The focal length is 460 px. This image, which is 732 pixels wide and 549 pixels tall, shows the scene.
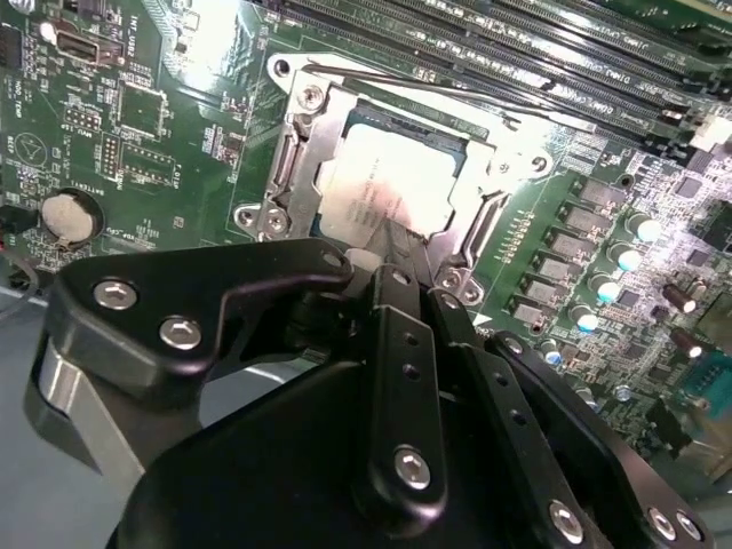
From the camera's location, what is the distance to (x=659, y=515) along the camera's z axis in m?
0.08

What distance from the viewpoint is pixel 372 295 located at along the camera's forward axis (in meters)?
0.11

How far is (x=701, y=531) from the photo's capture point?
0.272ft

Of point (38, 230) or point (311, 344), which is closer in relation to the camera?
point (311, 344)

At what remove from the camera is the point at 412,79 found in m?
0.15

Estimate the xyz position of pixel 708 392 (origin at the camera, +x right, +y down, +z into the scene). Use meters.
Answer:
(0.146, 0.052, 0.189)

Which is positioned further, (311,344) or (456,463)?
(311,344)

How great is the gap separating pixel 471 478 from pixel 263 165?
0.13 metres

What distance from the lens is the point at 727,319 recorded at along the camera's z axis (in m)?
0.17

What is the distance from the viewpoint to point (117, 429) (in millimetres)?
66

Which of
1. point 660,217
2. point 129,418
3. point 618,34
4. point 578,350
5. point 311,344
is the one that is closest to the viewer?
point 129,418

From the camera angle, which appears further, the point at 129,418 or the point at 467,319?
the point at 467,319

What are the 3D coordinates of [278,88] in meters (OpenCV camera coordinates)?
(-0.030, -0.063, 0.156)

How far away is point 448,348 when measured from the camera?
0.11 metres

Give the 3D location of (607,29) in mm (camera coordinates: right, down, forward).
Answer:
(76, -76, 140)

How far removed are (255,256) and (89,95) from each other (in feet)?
0.37

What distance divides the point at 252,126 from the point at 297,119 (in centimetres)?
1.8

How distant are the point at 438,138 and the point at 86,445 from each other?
0.433 ft

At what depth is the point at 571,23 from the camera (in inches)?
5.51

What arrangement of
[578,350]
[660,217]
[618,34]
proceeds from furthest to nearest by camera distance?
[578,350] > [660,217] > [618,34]

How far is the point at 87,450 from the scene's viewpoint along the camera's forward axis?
77 millimetres

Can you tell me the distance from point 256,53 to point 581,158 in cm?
11.8

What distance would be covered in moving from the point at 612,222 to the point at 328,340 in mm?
120
